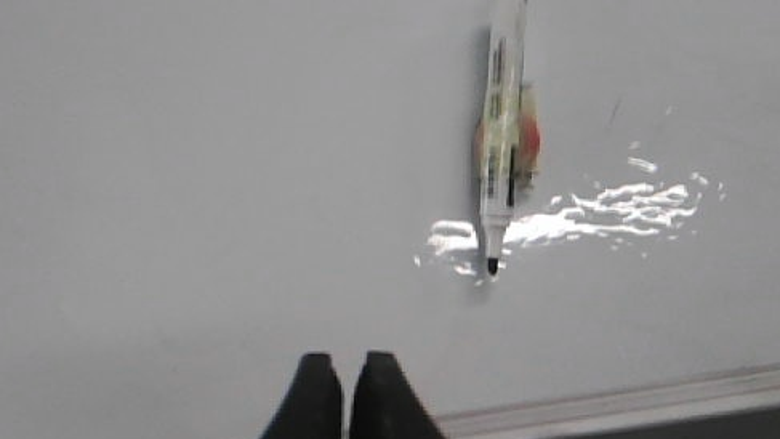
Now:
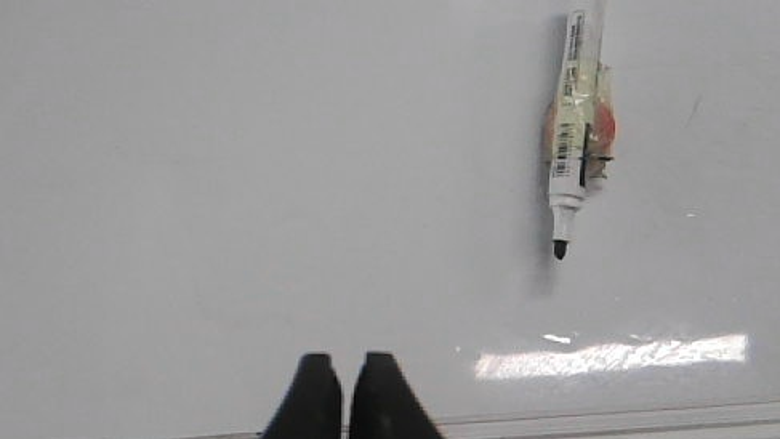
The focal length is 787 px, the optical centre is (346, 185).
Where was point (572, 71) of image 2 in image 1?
[496, 97]
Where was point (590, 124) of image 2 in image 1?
[515, 145]
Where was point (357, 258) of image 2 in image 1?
[308, 279]
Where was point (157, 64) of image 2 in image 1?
[96, 98]
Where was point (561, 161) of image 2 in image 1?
[490, 182]
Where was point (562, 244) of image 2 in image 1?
[494, 261]
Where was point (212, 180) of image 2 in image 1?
[163, 212]
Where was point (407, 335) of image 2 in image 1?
[359, 348]
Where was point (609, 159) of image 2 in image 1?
[535, 173]
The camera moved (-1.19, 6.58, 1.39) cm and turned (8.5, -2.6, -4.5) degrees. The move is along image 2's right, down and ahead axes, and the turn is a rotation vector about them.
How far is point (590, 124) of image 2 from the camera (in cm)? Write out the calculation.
In image 1: (515, 145)
Lens distortion: small
With the camera's turn undone = (515, 145) rotated by (-8.5, 2.6, 4.5) degrees = (552, 277)
Disparity in y = 277 - 124 = 153 px
Pixels from centre = 277 - 185 = 92 px
Depth = (focal length * move down - pixels from centre * move ahead) / disparity = (787 * 6.58 - 92 * 1.39) / 153 = (5178.46 - 127.88) / 153 = 5050.58 / 153 = 33.0 cm
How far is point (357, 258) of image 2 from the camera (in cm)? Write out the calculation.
In image 1: (308, 279)
Lens distortion: small
With the camera's turn undone = (308, 279) rotated by (-8.5, 2.6, 4.5) degrees = (331, 398)
Disparity in y = 398 - 258 = 140 px
Pixels from centre = 398 - 185 = 213 px
Depth = (focal length * move down - pixels from centre * move ahead) / disparity = (787 * 6.58 - 213 * 1.39) / 140 = (5178.46 - 296.07) / 140 = 4882.39 / 140 = 34.9 cm
